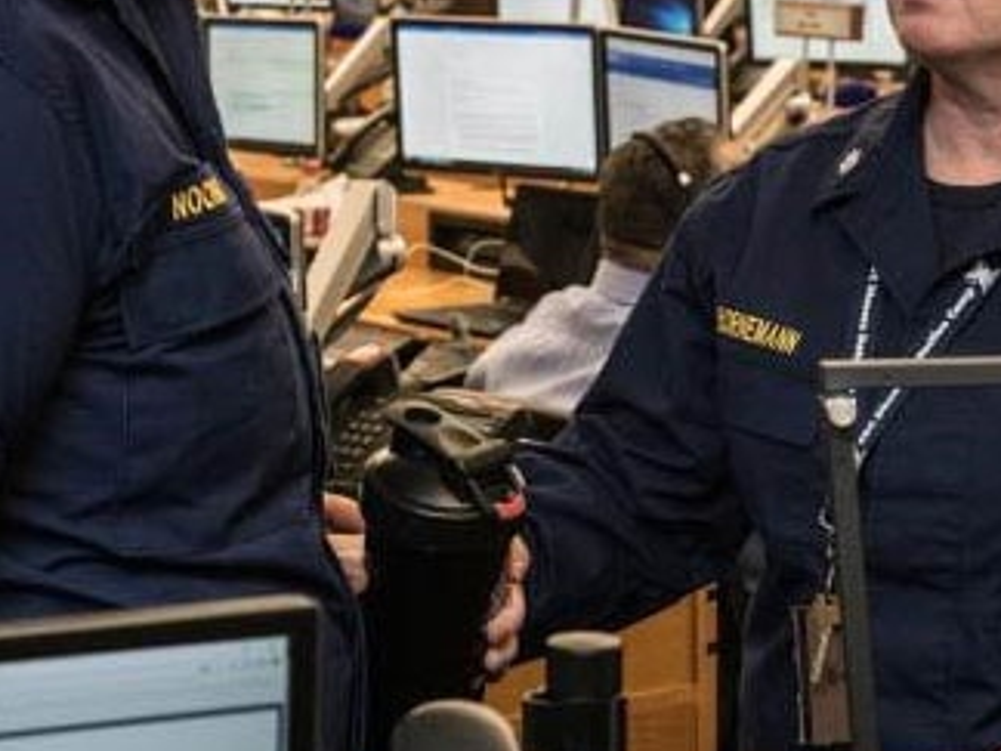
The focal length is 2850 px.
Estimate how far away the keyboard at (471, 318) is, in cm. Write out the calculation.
Opposite edges: (394, 317), (531, 305)
True span across the view ≈ 26.1 cm
Apparent span = √((531 − 394)² + (317 − 305)²) = 138 px
Depth = focal length × true span / apparent span = 2850 × 26.1 / 138 = 539.0 cm
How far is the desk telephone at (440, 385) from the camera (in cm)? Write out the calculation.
Opposite edges: (327, 485), (561, 415)
True span across the view ≈ 30.3 cm
Apparent span = √((561 − 327)² + (485 − 415)²) = 244 px
Depth = focal length × true span / apparent span = 2850 × 30.3 / 244 = 353.9 cm
